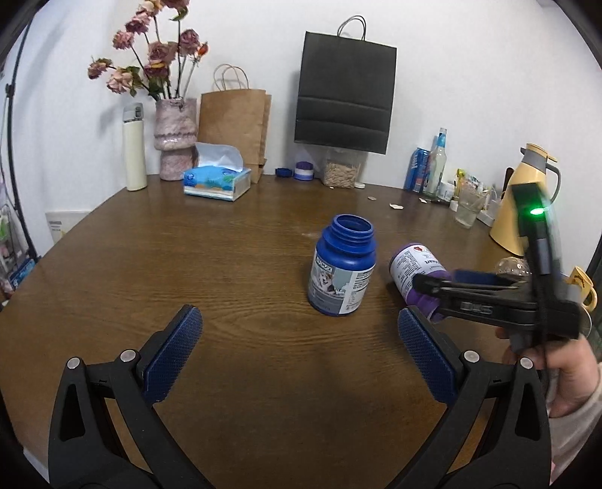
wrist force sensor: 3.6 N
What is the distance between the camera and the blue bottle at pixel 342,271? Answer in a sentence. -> Seen from the camera, the blue bottle at pixel 342,271 lies at a depth of 8.1 in.
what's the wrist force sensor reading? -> 3.6 N
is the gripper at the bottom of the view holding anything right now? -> no, its two fingers are open with nothing between them.
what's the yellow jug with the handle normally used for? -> it's normally used for holding and pouring drinks.
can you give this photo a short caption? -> handheld gripper at work on a wooden table
